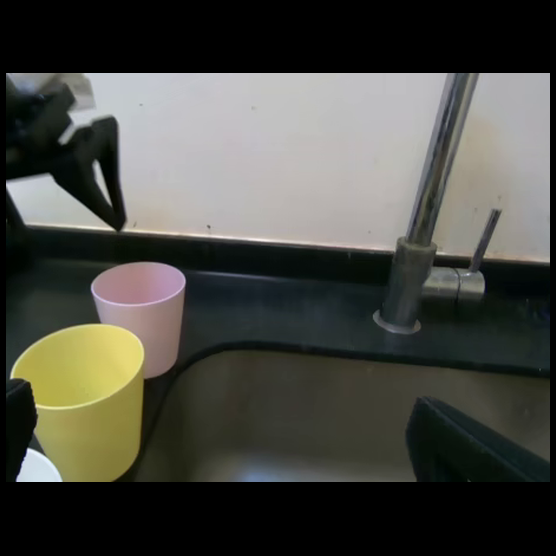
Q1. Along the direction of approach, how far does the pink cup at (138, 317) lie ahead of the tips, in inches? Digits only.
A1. 6.6

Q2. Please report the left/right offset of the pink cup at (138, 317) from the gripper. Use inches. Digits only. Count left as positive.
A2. 2.5

